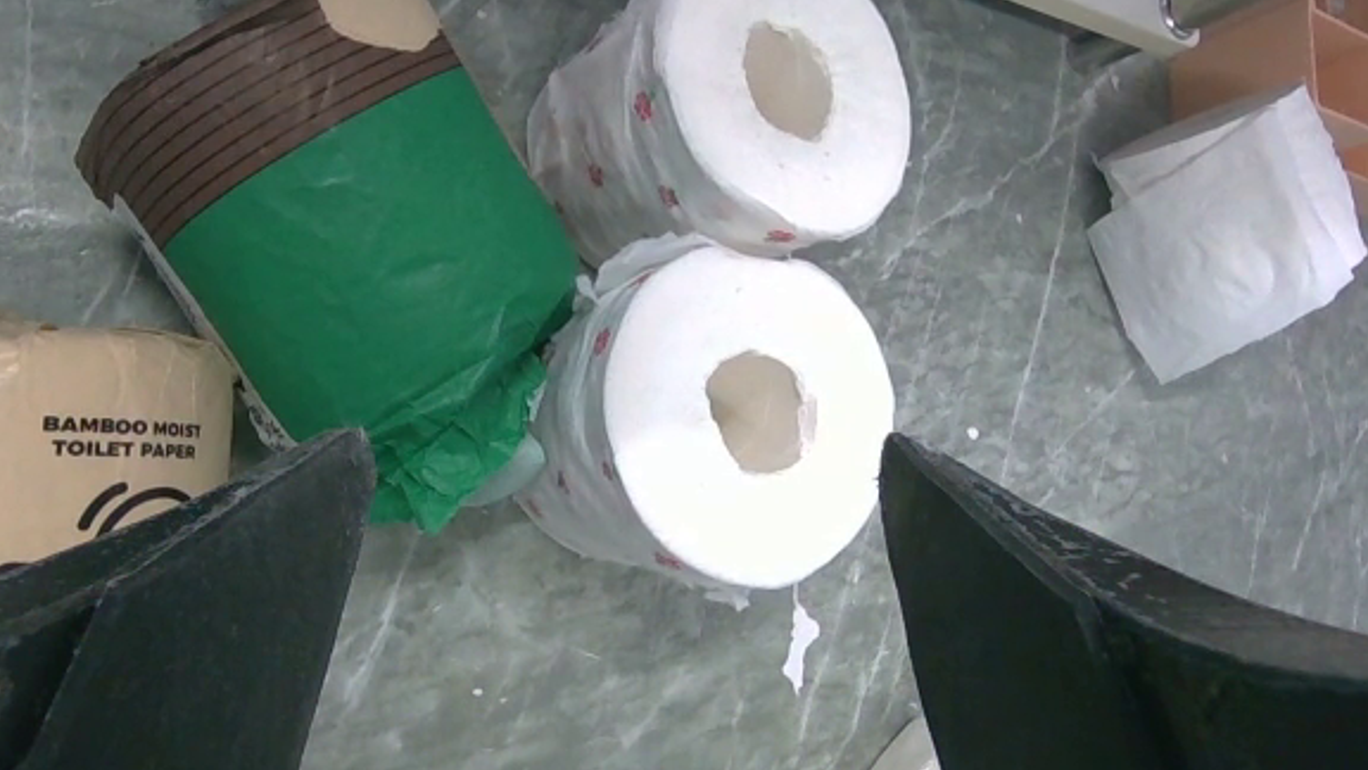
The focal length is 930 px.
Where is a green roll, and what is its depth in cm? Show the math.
Position in the image: (338, 250)
Edge pixels: (207, 23), (514, 450)
Size in the image = sqrt((514 - 207)^2 + (450 - 23)^2) = 526 px
Actual size ≈ 14.6 cm
Depth = focal length * actual size / size in the image = 930 * 14.6 / 526 = 25.8 cm
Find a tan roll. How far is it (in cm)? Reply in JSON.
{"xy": [43, 452], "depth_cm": 21.3}
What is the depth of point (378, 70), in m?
0.263
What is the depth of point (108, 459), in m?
0.222
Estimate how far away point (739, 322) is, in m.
0.295
